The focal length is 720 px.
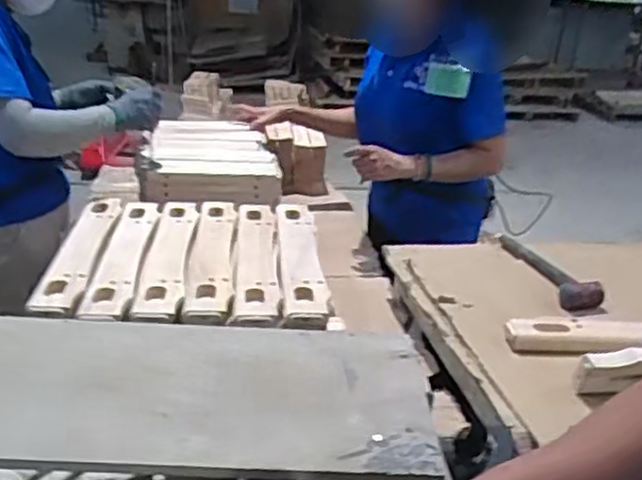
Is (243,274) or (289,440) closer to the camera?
(289,440)

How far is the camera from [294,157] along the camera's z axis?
2069mm

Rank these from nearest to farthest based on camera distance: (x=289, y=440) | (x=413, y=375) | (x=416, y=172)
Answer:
(x=289, y=440) < (x=413, y=375) < (x=416, y=172)

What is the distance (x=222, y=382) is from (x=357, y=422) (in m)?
0.16

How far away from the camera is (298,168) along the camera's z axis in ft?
6.87

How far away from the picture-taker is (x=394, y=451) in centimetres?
67.6

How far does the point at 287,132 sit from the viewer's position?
6.569 ft

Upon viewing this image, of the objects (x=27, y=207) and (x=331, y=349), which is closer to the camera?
(x=331, y=349)

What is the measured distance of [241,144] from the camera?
1.75m

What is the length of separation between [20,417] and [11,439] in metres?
0.03

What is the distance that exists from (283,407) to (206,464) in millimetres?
121

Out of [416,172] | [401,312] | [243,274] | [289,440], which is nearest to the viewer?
[289,440]

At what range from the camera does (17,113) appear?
132.2cm

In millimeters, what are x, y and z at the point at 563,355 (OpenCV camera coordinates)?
(378, 182, 1123)

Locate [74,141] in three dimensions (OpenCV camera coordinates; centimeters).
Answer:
(-46.7, -18.0, 140.2)

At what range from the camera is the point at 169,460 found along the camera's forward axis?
64.0cm

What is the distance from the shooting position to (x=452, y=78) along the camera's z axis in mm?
1626

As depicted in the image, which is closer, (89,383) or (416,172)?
(89,383)

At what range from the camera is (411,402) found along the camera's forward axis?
76.8 centimetres

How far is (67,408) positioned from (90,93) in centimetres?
116.5

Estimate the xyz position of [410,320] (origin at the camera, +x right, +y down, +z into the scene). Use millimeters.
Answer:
(176, 162, 1425)

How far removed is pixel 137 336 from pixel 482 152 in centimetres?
110.6

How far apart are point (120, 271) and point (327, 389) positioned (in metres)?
0.49
